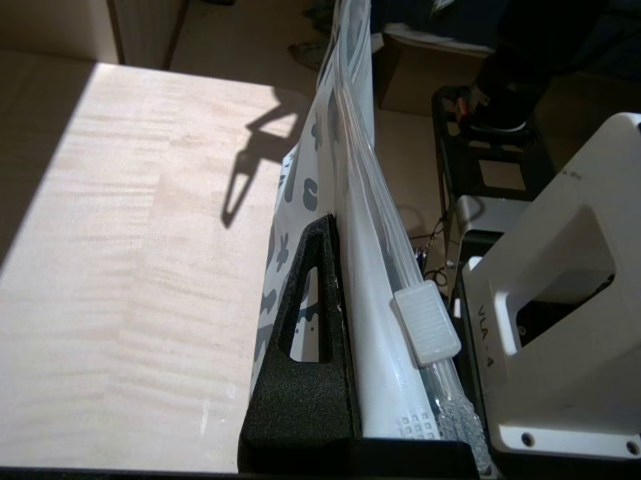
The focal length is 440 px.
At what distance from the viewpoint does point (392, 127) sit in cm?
161.6

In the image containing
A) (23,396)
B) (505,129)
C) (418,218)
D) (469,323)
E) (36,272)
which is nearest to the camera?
(23,396)

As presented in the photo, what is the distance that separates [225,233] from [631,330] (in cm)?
26.2

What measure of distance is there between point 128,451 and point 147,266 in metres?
0.114

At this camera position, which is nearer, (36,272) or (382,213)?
(382,213)

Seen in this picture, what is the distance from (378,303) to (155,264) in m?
0.246

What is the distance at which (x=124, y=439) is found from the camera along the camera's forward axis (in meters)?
0.226

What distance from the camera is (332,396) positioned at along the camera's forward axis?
0.071m

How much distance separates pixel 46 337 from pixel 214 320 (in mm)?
98

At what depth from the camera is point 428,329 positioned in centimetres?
6.8

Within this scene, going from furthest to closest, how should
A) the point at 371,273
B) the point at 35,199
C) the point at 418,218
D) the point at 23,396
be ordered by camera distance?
1. the point at 418,218
2. the point at 35,199
3. the point at 23,396
4. the point at 371,273

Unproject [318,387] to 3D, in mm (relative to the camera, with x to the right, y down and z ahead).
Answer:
(0, 24, 72)

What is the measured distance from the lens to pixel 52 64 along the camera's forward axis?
1.233 ft

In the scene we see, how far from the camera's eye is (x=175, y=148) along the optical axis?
350 millimetres

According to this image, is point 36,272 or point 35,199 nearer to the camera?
point 36,272

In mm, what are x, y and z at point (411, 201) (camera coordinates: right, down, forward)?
(293, -124, 1425)

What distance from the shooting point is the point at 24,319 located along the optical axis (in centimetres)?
25.0

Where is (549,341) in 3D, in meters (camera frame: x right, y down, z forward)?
(0.173, 0.077, 0.336)

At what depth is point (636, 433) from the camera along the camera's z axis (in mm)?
386

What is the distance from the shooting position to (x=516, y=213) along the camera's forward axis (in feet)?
1.747

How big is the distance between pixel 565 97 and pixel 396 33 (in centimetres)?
79.8

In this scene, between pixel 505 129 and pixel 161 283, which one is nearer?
pixel 161 283

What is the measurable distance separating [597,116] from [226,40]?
1498 mm
